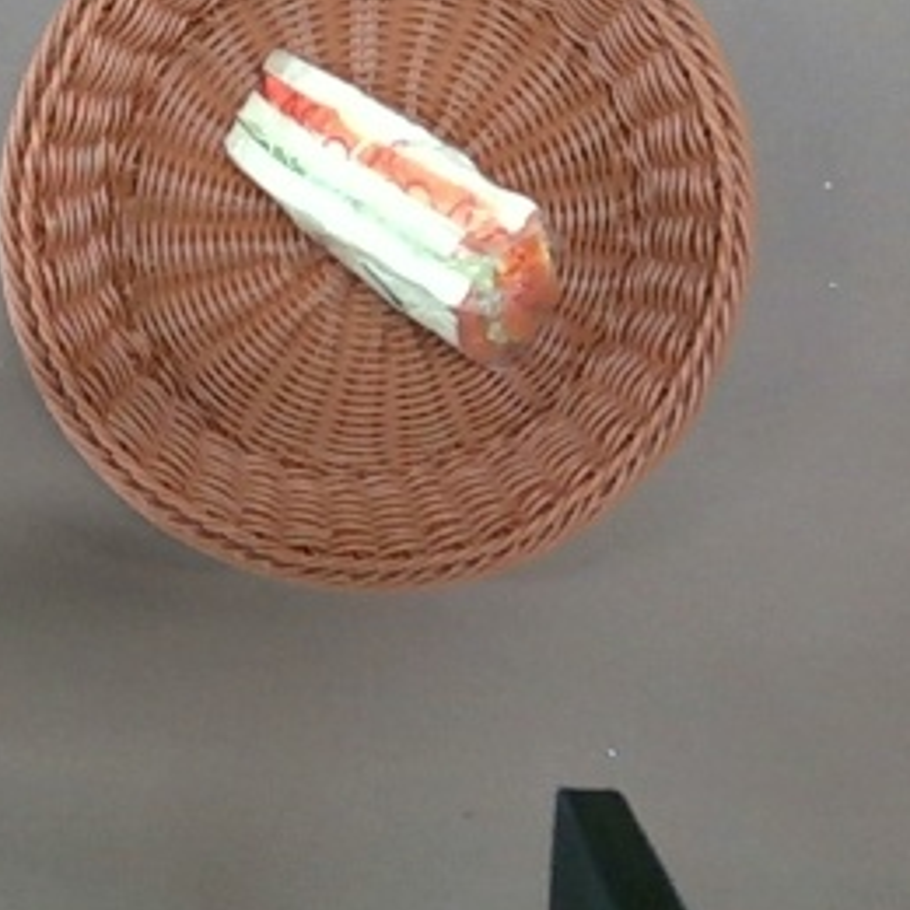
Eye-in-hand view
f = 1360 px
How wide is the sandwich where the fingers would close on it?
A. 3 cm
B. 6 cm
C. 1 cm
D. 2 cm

B.

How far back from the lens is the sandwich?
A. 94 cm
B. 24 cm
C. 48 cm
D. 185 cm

C.

